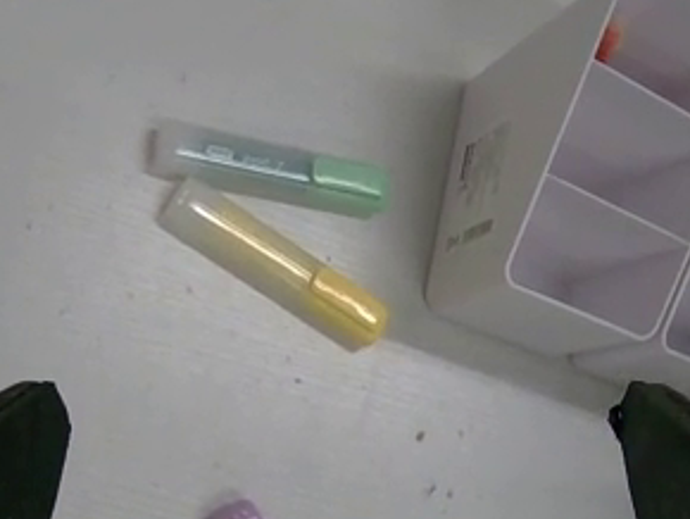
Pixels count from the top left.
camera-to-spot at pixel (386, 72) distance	50.1 cm
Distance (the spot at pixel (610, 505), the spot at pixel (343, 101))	26.2 cm
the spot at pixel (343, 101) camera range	48.3 cm
